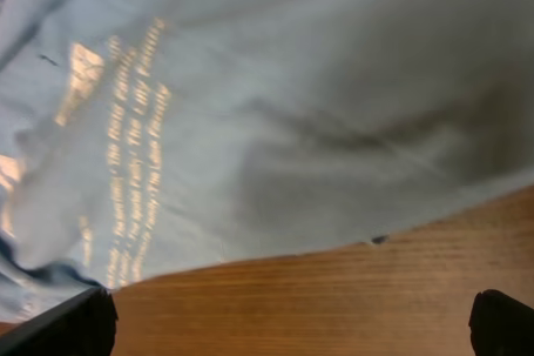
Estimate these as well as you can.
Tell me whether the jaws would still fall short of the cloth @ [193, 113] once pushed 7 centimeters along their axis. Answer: yep
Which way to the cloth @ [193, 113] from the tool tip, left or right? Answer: left
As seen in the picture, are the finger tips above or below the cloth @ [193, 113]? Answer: below
